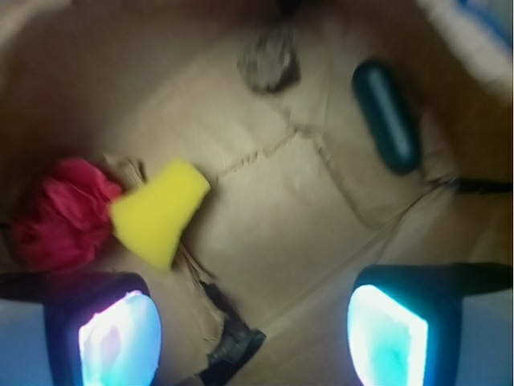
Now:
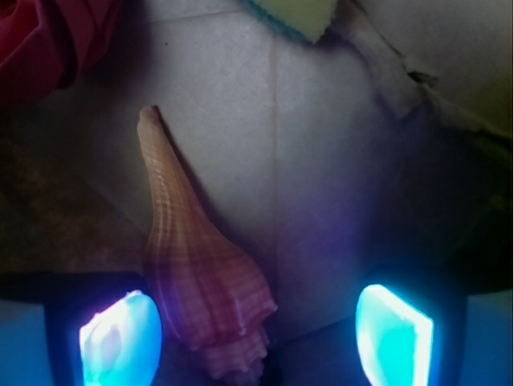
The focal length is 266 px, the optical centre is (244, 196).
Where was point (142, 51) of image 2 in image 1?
[114, 250]
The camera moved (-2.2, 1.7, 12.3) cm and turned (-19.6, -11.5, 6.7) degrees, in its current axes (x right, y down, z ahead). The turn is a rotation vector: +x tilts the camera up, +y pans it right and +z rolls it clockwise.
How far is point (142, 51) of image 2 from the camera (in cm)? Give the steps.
Match in image 1: (114, 250)
Lens distortion: small
Without the rotation = (114, 250) rotated by (19.6, 11.5, -6.7) degrees = (178, 168)
Disparity in y = 168 - 51 = 117 px
Pixels from centre = 168 - 196 = -28 px
Depth = (focal length × move down - pixels from centre × move ahead) / disparity = (266 × 1.7 - (-28) × 12.3) / 117 = (452.2 - (-344.4)) / 117 = 796.6 / 117 = 6.8 cm
